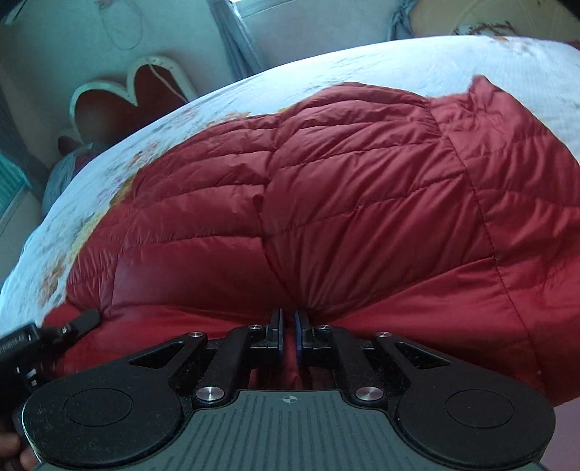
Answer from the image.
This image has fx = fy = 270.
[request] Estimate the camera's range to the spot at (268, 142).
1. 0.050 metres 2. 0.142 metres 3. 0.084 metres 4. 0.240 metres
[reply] 4.
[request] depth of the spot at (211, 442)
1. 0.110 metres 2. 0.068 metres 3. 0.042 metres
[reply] 3.
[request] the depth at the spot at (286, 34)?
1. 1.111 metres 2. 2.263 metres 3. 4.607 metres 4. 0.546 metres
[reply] 1.
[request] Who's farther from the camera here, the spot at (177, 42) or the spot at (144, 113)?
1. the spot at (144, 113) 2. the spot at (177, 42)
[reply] 1.
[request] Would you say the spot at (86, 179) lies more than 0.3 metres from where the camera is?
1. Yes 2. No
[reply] 1.
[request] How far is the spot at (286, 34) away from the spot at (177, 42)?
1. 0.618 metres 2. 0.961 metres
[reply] 1.
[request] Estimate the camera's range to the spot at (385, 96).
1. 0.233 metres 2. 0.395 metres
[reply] 1.
